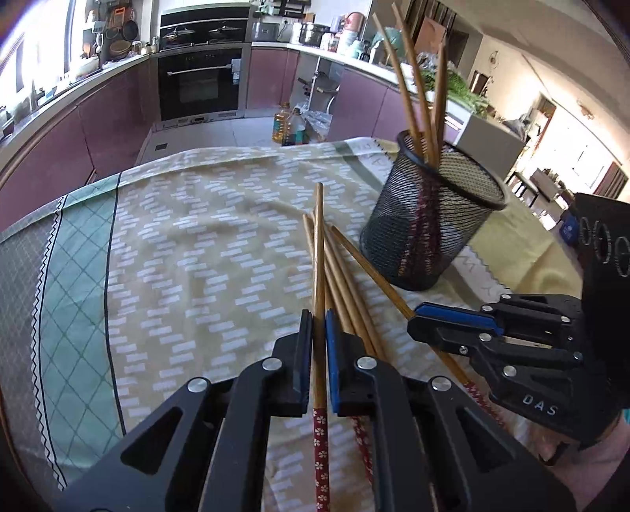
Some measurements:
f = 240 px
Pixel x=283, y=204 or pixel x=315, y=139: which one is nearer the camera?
Pixel x=283, y=204.

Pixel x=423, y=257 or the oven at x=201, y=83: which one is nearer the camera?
Pixel x=423, y=257.

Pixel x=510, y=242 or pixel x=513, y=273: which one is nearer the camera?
Pixel x=513, y=273.

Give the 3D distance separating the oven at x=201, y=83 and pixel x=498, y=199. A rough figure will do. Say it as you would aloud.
Two hundred thirty-three centimetres.

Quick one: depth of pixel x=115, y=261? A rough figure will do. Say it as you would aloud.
Fourteen centimetres.

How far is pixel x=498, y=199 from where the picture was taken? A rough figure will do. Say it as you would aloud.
Thirteen centimetres.

